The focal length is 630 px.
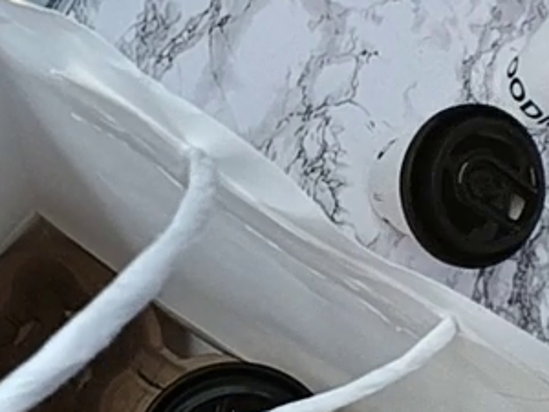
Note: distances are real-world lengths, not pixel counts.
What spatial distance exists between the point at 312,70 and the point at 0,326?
284 mm

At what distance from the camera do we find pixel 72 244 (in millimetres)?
334

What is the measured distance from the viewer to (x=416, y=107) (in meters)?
0.481

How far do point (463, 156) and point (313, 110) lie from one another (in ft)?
0.496

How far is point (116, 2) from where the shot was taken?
436 millimetres

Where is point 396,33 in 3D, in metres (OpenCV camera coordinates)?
(0.102, -0.138, 0.499)

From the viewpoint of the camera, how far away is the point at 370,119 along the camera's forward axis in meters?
0.465

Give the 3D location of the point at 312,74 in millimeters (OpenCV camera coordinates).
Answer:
(29, -97, 463)

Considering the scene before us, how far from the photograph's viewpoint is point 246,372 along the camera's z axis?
0.259 meters

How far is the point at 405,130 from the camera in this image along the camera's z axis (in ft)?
1.548

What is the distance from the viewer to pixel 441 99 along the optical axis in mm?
491

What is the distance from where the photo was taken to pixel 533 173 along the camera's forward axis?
332 millimetres

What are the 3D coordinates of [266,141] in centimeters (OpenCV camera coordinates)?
(-0.6, -4.4, 43.5)

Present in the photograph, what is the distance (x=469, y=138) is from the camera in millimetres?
328
